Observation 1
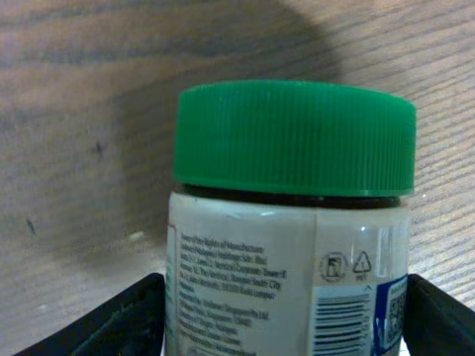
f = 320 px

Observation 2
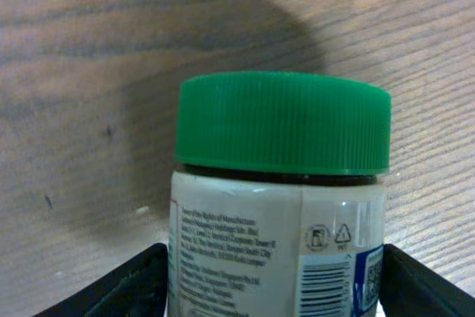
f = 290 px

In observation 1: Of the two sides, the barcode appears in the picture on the right.
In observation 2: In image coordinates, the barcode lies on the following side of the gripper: right.
